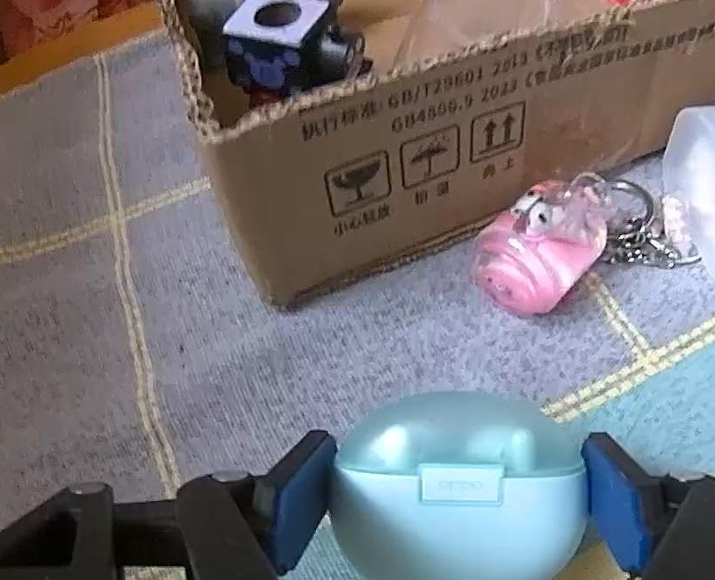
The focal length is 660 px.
The range from the camera to pixel [189, 404] is 8.1 inches.
Between pixel [1, 19] and pixel [189, 404], the distance is 30.0 inches.
Of pixel [673, 174] and pixel [300, 198], the shallower in depth is pixel [300, 198].
